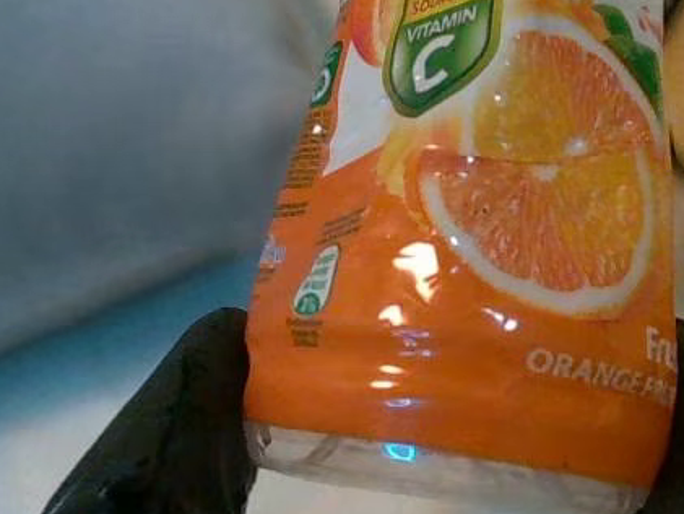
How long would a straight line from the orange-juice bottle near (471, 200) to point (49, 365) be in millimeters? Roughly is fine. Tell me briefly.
approx 211mm

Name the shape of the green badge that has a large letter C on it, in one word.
Shield

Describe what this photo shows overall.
A plastic bottle with a shiny orange label is seen up close between two black gripper fingers. The label has pictures of cut orange and a green vitamin C badge. The background is blurred, in grey, blue and off-white.

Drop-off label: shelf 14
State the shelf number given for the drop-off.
Shelf 14

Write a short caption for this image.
Orange drink bottle held by a black gripper

